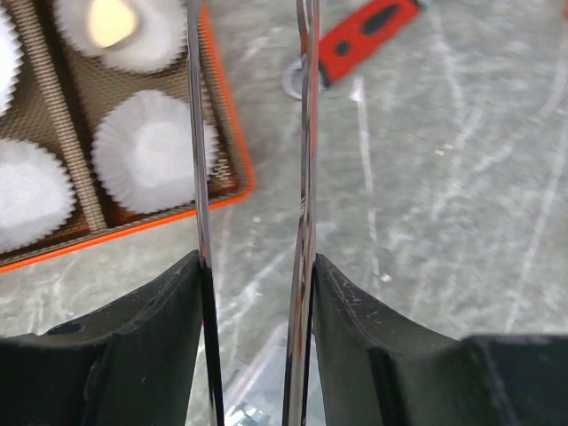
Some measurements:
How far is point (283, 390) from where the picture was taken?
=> around 32.6 cm
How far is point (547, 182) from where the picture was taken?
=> around 36.9 cm
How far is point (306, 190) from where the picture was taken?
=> around 31.9 cm
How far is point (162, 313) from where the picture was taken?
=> around 9.0 cm
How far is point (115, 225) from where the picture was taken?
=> around 25.8 cm
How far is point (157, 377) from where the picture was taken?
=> around 8.7 cm
